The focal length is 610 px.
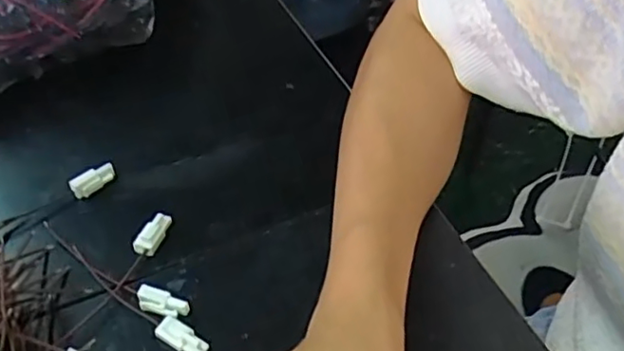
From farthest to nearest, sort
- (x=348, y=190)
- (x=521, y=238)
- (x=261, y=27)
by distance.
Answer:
(x=521, y=238)
(x=261, y=27)
(x=348, y=190)

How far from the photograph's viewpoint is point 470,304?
310mm

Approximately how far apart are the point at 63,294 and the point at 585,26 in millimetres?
284

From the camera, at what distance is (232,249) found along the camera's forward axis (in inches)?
13.01

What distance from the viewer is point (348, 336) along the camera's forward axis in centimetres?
23.1

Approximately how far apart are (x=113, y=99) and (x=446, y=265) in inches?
9.79

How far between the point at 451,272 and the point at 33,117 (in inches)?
11.24

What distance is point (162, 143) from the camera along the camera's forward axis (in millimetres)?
381

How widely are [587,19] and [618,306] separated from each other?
151 millimetres

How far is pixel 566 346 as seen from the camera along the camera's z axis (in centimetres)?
39.4

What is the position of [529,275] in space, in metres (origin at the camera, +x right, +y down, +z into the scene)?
(0.218, 0.101, 0.611)

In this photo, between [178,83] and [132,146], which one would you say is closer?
[132,146]

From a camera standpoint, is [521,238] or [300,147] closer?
[300,147]

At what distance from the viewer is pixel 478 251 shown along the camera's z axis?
0.64 metres

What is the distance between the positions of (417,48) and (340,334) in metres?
0.19

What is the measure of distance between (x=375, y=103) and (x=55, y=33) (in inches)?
8.47

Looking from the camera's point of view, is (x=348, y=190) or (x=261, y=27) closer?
(x=348, y=190)

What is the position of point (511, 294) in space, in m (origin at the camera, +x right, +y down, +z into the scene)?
(0.198, 0.119, 0.605)

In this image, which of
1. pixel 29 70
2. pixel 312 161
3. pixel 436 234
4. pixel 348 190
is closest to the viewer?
pixel 348 190

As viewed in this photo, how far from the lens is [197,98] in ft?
1.45

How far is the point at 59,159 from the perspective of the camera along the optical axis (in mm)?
376

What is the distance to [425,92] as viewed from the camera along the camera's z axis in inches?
13.67

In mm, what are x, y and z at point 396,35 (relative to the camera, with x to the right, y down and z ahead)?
(49, -82, 357)
